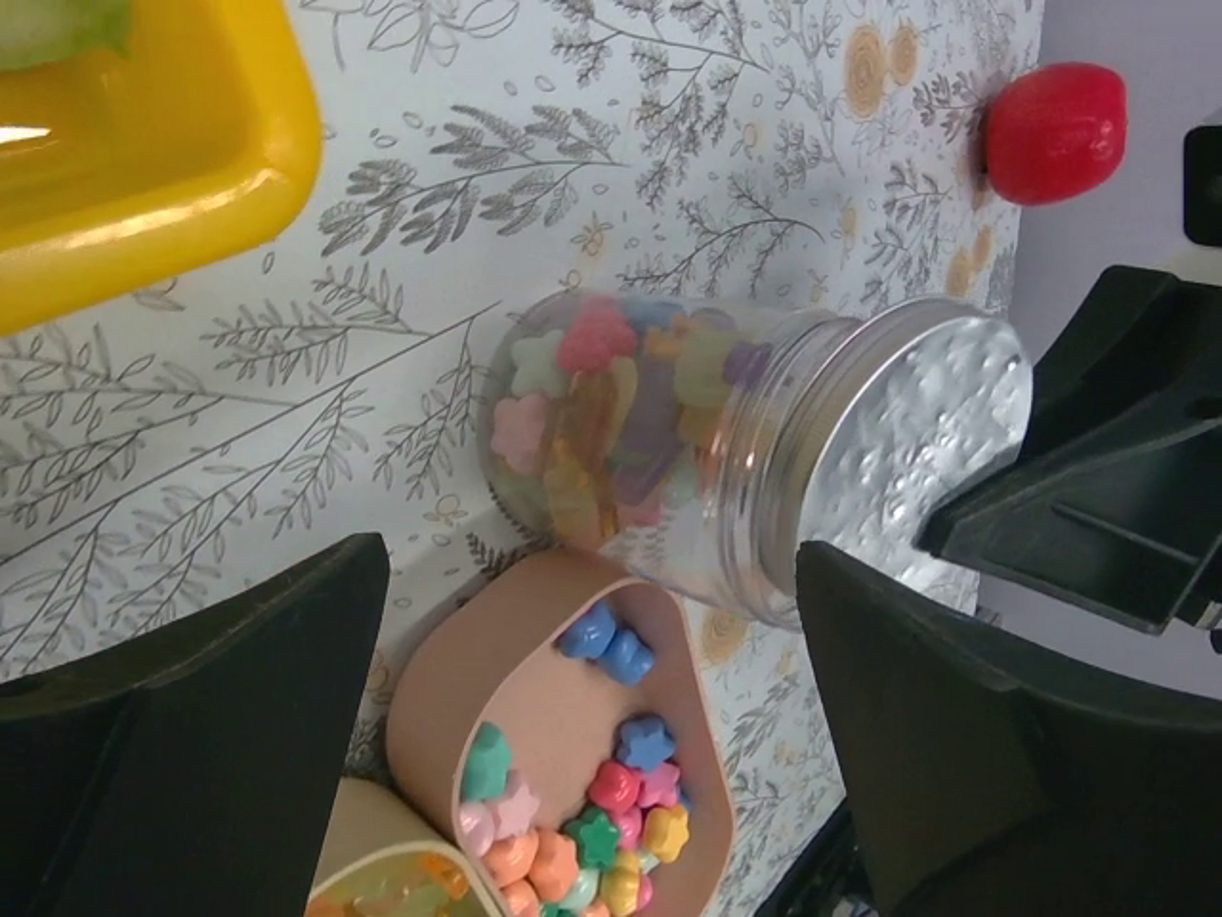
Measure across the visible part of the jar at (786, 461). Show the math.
Actual size ≈ 14.6 cm
Edges: (481, 453), (990, 467)
Size in the image = √((990 − 481)² + (467 − 453)²) = 509 px
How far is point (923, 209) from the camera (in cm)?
41.7
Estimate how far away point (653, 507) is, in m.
0.194
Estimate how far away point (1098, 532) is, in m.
0.210
